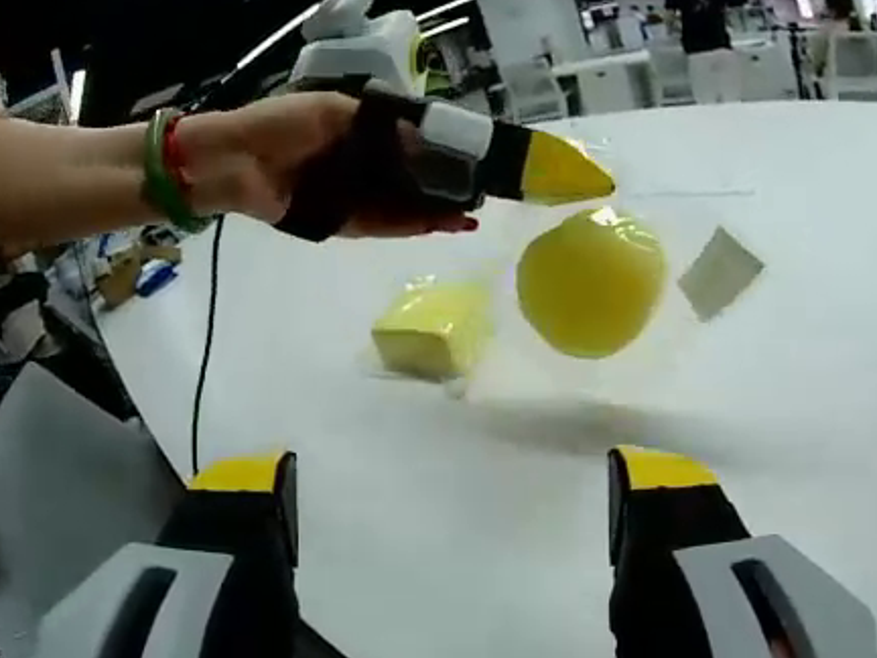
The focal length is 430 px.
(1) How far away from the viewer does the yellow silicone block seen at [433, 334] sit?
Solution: 324 mm
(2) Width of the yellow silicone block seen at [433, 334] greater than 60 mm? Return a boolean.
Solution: True
